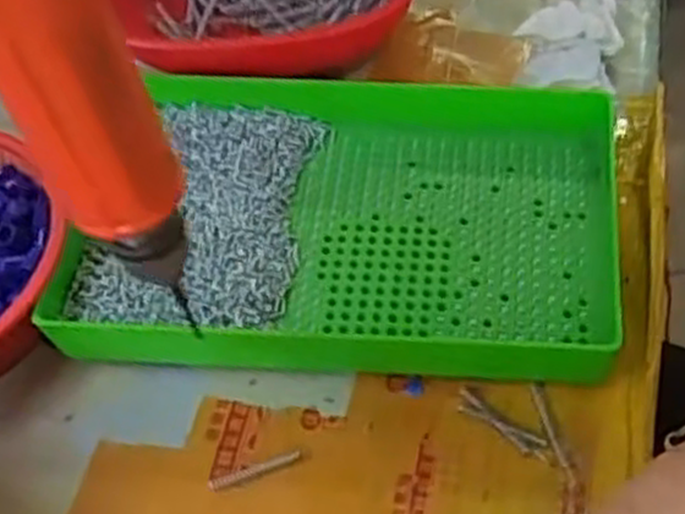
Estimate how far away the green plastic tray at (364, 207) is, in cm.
43.2
